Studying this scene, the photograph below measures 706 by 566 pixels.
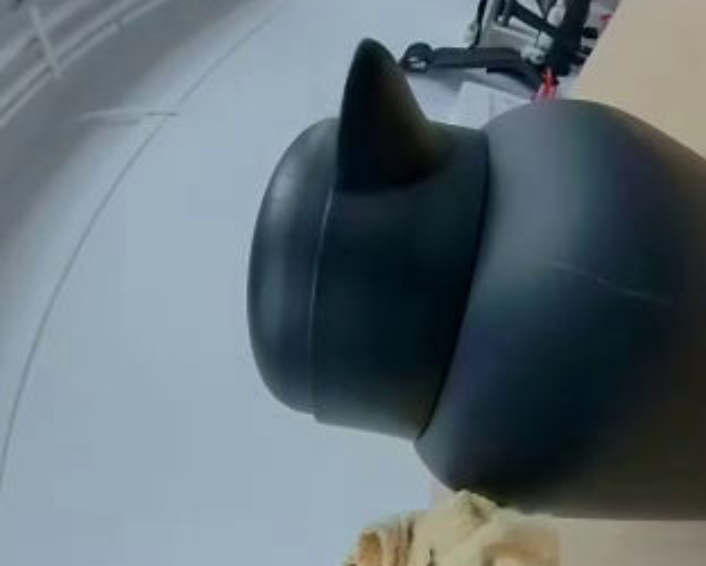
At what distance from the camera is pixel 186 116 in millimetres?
1779

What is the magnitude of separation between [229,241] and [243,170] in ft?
1.249

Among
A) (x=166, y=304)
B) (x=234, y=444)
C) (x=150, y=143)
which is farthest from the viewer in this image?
(x=150, y=143)

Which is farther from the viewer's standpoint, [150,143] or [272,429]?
[150,143]

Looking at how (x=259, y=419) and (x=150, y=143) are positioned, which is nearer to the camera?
(x=259, y=419)

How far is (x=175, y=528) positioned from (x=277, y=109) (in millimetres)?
1799

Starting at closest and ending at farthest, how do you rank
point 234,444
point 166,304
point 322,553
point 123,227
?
point 322,553 < point 234,444 < point 166,304 < point 123,227

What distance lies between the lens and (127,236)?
4.396 ft

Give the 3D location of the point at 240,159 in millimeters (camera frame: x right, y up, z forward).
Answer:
(-479, 539, 1548)

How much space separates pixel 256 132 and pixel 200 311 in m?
0.938

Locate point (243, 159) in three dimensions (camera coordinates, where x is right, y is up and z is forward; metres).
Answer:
(-0.469, 0.538, 1.546)

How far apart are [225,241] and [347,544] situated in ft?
3.552

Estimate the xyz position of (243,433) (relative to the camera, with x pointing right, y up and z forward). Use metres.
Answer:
(-0.323, -0.402, 0.905)

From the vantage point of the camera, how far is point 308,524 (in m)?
0.760

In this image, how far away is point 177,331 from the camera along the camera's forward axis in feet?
3.593

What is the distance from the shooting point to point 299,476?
83.2 centimetres

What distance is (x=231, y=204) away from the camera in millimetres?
1392

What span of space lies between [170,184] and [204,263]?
50.1 centimetres

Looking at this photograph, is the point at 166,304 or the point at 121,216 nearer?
the point at 166,304

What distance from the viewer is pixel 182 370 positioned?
1020mm

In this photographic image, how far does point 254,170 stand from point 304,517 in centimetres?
131.8

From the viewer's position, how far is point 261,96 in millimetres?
1848

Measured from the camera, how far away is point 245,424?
91.9 cm
